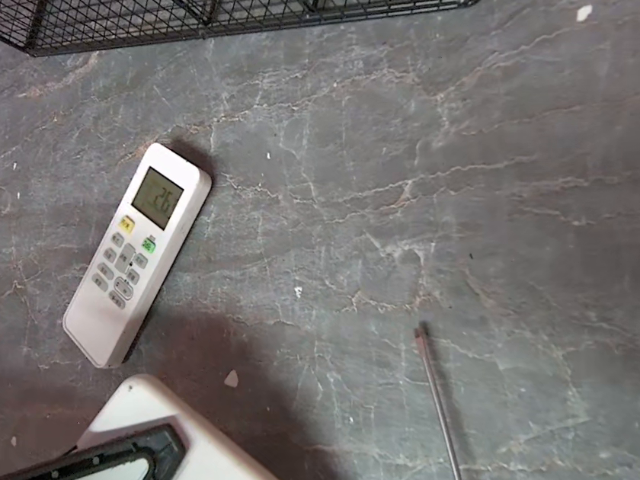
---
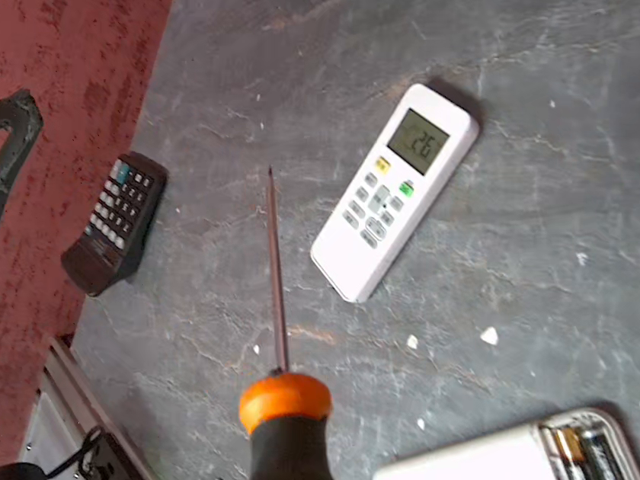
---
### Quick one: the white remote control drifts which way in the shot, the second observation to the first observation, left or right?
Left.

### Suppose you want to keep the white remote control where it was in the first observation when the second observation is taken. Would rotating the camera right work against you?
No.

